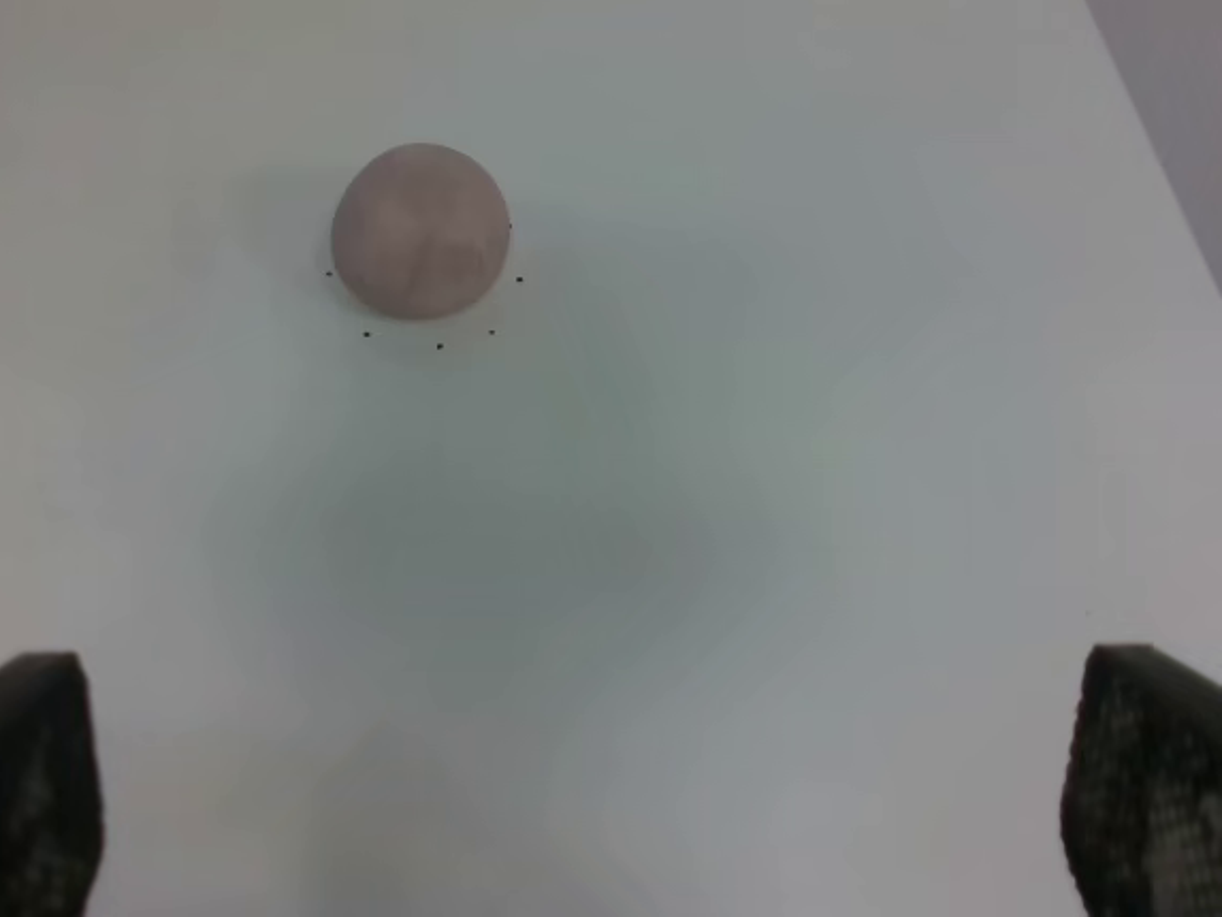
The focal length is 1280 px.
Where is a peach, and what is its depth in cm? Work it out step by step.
Pixel: (423, 227)
Edge pixels: (331, 231), (510, 231)
Apparent span = 510 − 331 = 179 px
Physical span ≈ 6.6 cm
Depth = focal length × physical span / apparent span = 1280 × 6.6 / 179 = 47.2 cm
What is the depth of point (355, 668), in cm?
40.6
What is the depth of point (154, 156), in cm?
57.3
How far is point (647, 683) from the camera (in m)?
0.40
